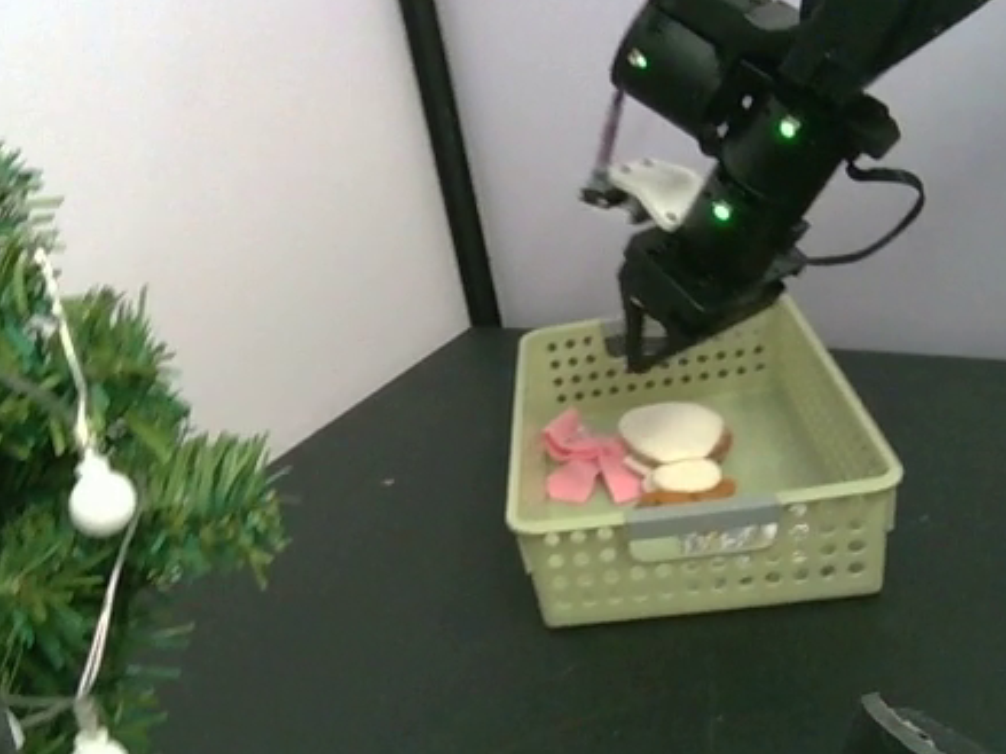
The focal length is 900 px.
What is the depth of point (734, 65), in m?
0.44
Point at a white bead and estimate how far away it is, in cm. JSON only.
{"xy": [104, 496], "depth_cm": 21.6}
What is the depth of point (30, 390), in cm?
21.4
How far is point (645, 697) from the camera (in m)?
0.48
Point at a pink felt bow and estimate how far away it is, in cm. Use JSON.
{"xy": [587, 454], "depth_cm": 68.6}
